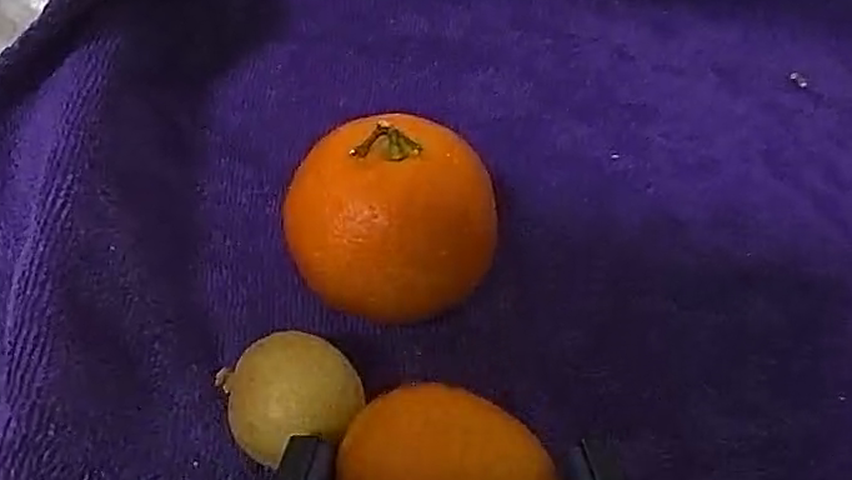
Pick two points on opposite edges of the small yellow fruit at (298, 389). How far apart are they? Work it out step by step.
Physical size ≈ 2.4 cm
Edge pixels: (226, 417), (354, 369)
Size in the image = √((354 - 226)² + (417 - 369)²) = 137 px
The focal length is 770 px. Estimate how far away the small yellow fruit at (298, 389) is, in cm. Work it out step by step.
Distance = focal length · physical size / size in the image = 770 · 2.4 / 137 = 13.5 cm
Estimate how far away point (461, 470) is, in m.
0.11
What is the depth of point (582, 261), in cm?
17.9
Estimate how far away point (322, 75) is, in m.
0.20
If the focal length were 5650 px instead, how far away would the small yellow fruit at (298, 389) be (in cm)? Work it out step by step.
Distance = focal length · physical size / size in the image = 5650 · 2.4 / 137 = 99.0 cm
